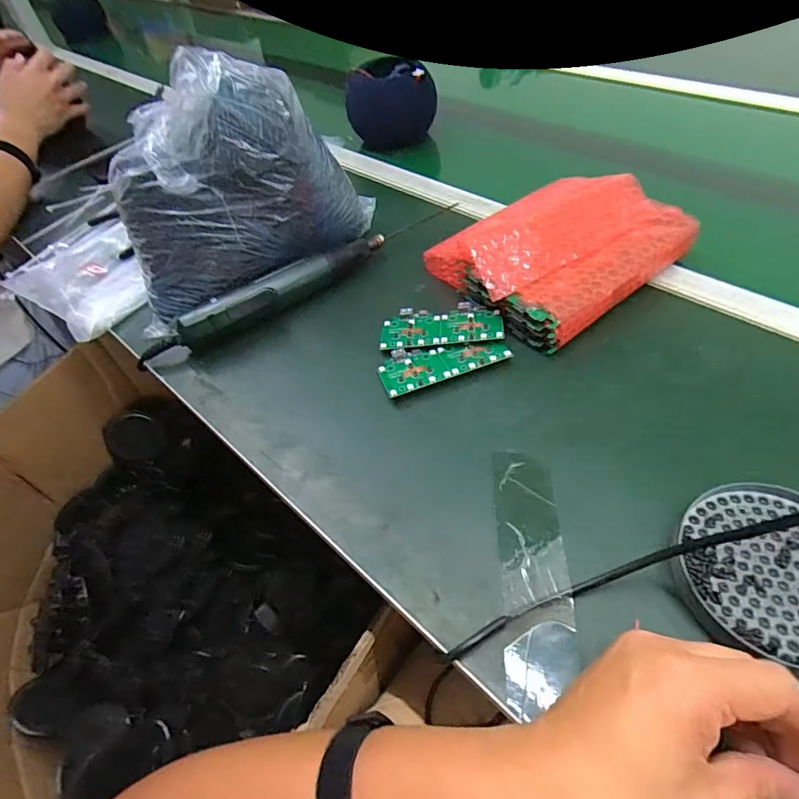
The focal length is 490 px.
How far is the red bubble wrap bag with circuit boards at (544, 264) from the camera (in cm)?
49.8
